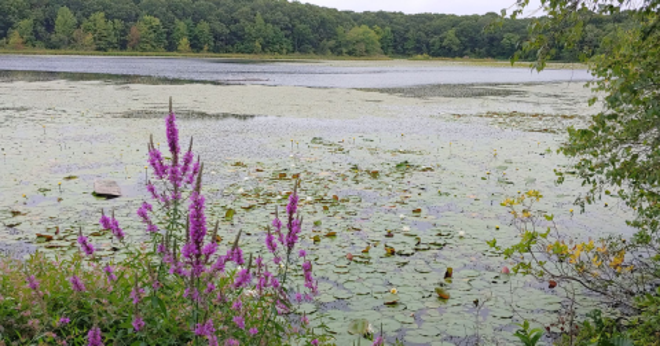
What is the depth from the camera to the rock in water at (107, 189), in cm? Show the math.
Opposite edges: (93, 189), (120, 189)
Actual span across the line of sight ≈ 37.6 cm
Span in the image = 120 - 93 = 27 px
Focal length ≈ 490 px
Depth = focal length * actual span / span in the image = 490 * 37.6 / 27 = 682.4 cm
